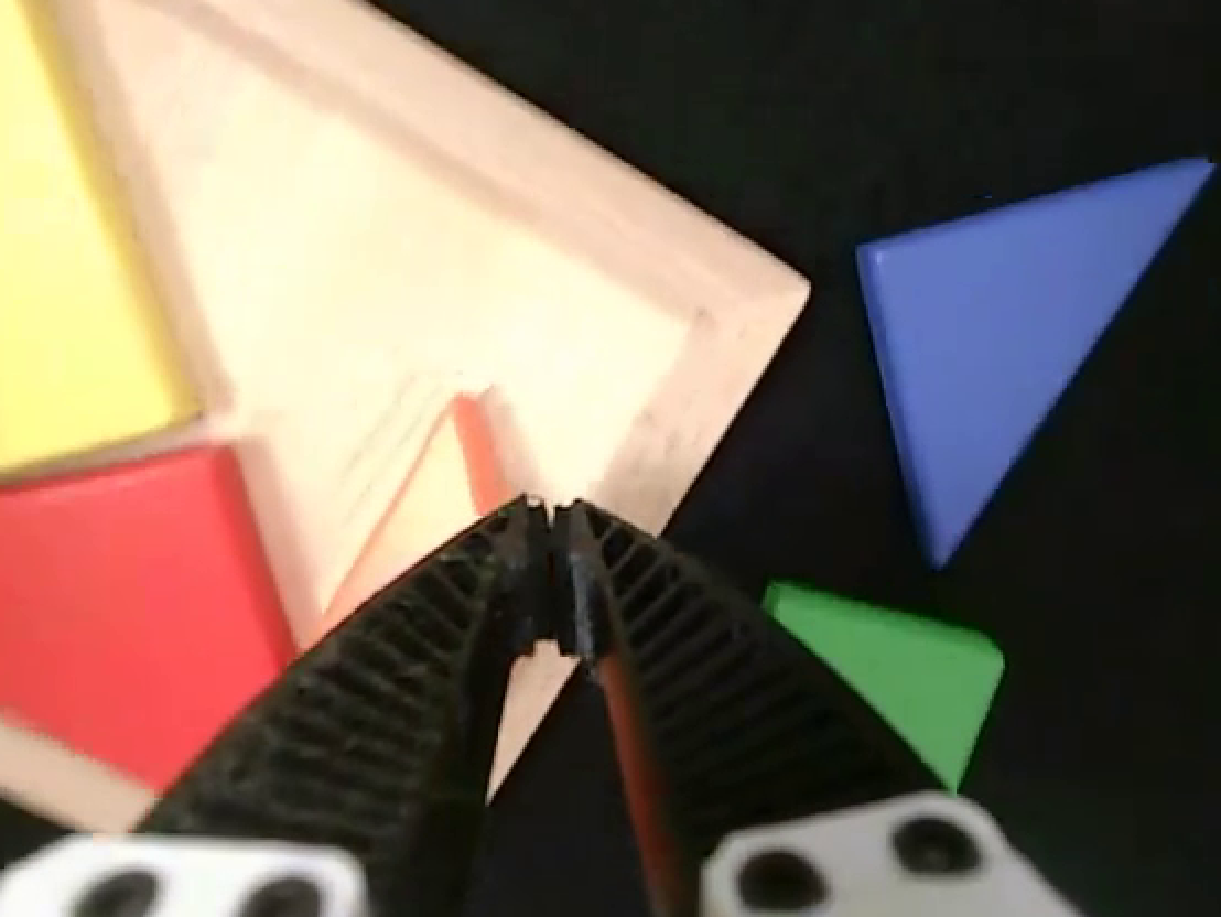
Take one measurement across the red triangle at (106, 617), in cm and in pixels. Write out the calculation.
Physical span: about 4.6 cm
Opposite edges: (79, 475), (138, 780)
Span in pixels = sqrt((138 - 79)^2 + (780 - 475)^2) = 311 px
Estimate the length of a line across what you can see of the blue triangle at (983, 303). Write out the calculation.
Physical span: about 3.4 cm
Opposite edges: (888, 239), (1079, 369)
Span in pixels = sqrt((1079 - 888)^2 + (369 - 239)^2) = 231 px
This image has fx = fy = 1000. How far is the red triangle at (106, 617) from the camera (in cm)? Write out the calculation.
Distance = focal length * physical span / span in pixels = 1000 * 4.6 / 311 = 14.8 cm
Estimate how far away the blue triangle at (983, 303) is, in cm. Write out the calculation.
Distance = focal length * physical span / span in pixels = 1000 * 3.4 / 231 = 14.7 cm
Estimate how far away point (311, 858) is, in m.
0.074
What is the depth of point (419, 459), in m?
0.141
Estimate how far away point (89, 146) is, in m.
0.130
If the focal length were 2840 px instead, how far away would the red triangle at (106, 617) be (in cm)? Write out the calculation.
Distance = focal length * physical span / span in pixels = 2840 * 4.6 / 311 = 42.0 cm
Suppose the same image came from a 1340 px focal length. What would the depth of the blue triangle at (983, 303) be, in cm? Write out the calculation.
Distance = focal length * physical span / span in pixels = 1340 * 3.4 / 231 = 19.7 cm
